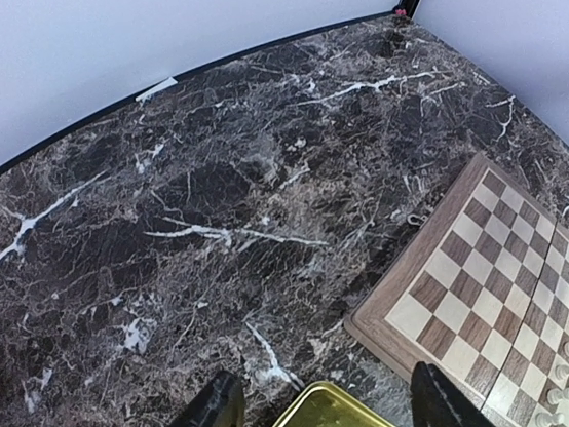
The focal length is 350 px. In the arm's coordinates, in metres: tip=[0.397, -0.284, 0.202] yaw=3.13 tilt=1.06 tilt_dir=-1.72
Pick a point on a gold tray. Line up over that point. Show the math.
Gold tray: at (325, 415)
Going straight down, the gripper lands at: (270, 406)
Offset right in the image: about 0.043 m
Offset up in the image: about -0.006 m
Image right, in the arm's axes = (cos(yaw), sin(yaw)) = (cos(3.13), sin(3.13)) = (-1.000, 0.012)
Image up, in the arm's axes = (-sin(yaw), cos(yaw)) = (-0.012, -1.000)
Move = offset right * image right + offset up * image up = 0.043 * (-1.000, 0.012) + (-0.006) * (-0.012, -1.000) = (-0.043, 0.007) m
Goal = tip + move = (0.397, -0.284) + (-0.043, 0.007) = (0.354, -0.277) m
Length of the move = sqrt((-0.043)^2 + 0.007^2) = 0.044 m
Lined up before moving (within 0.02 m)? 0.044 >= 0.02, so no
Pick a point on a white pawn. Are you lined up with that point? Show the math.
White pawn: at (544, 420)
Going straight down, the gripper lands at: (270, 406)
Offset right in the image: about 0.246 m
Offset up in the image: about -0.041 m
Image right, in the arm's axes = (cos(yaw), sin(yaw)) = (cos(3.13), sin(3.13)) = (-1.000, 0.012)
Image up, in the arm's axes = (-sin(yaw), cos(yaw)) = (-0.012, -1.000)
Move = offset right * image right + offset up * image up = 0.246 * (-1.000, 0.012) + (-0.041) * (-0.012, -1.000) = (-0.246, 0.044) m
Goal = tip + move = (0.397, -0.284) + (-0.246, 0.044) = (0.151, -0.240) m
Length of the move = sqrt((-0.246)^2 + 0.044^2) = 0.250 m
Lined up (within 0.02 m)? 0.250 >= 0.02, so no
